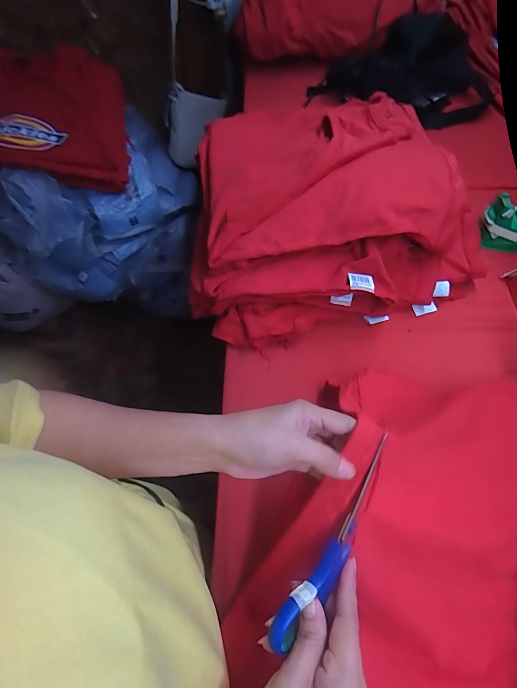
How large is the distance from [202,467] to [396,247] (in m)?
0.361

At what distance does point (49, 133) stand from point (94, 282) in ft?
1.616

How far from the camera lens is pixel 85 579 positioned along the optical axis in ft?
0.578

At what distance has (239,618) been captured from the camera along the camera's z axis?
315mm

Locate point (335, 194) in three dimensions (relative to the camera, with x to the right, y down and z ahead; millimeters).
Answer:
(100, -195, 434)

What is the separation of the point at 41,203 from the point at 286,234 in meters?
0.937

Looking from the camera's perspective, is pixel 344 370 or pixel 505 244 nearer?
pixel 344 370

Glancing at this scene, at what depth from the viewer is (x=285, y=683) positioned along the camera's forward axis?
211 millimetres

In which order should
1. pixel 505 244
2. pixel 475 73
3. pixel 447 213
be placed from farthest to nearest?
pixel 475 73 → pixel 505 244 → pixel 447 213

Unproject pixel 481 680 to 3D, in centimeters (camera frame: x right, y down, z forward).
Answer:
(20.1, 30.4, 29.2)

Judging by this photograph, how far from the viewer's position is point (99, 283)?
129.6cm

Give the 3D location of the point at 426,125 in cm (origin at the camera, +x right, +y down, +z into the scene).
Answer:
(36.8, -47.7, 73.3)

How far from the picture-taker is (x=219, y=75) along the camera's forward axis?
41.78 inches

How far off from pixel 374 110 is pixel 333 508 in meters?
0.578

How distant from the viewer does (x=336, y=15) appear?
823 millimetres

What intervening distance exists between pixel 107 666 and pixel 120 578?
38 mm

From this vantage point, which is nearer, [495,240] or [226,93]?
[495,240]

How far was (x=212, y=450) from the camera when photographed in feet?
0.858

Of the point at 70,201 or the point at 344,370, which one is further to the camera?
the point at 70,201

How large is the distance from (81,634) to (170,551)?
3.67 inches

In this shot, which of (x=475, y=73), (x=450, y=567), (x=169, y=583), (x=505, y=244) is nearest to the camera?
(x=169, y=583)

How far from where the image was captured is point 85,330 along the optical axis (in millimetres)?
1536

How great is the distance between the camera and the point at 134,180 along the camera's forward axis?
1075mm
